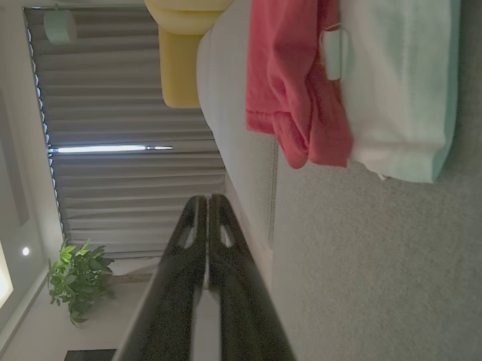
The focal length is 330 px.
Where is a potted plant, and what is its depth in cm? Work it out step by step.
Pixel: (79, 272)
Opposite edges: (51, 302), (103, 257)
Size in the image = √((103 - 51)² + (302 - 257)²) = 69 px
Physical size ≈ 70.0 cm
Depth = focal length × physical size / size in the image = 330 × 70.0 / 69 = 334.8 cm
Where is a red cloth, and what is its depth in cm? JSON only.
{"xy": [295, 112], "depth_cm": 18.2}
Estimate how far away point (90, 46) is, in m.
3.426
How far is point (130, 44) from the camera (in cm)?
343.7
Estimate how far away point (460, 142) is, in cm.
13.4
